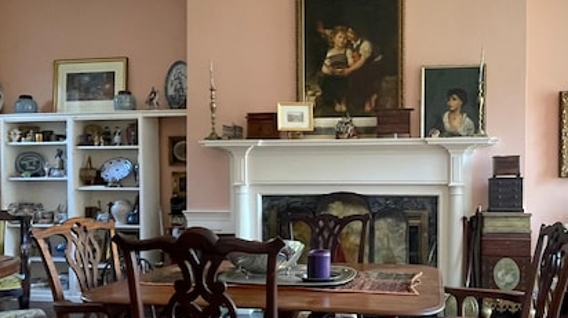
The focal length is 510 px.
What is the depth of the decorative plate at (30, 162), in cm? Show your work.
Edge pixels: (14, 164), (45, 164)
Physical size ≈ 30.0 cm
Size in pixels = 45 − 14 = 31 px
Distance = focal length × physical size ÷ size in pixels = 510 × 30.0 ÷ 31 = 493.5 cm
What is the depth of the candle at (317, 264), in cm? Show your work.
Edge pixels: (318, 248), (318, 280)
Physical size ≈ 13.0 cm
Size in pixels = 280 − 248 = 32 px
Distance = focal length × physical size ÷ size in pixels = 510 × 13.0 ÷ 32 = 207.2 cm
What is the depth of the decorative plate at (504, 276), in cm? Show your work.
Edge pixels: (506, 257), (506, 290)
Physical size ≈ 24.9 cm
Size in pixels = 290 − 257 = 33 px
Distance = focal length × physical size ÷ size in pixels = 510 × 24.9 ÷ 33 = 384.8 cm
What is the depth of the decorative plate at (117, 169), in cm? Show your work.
Edge pixels: (100, 170), (133, 170)
Physical size ≈ 31.1 cm
Size in pixels = 133 − 100 = 33 px
Distance = focal length × physical size ÷ size in pixels = 510 × 31.1 ÷ 33 = 480.6 cm
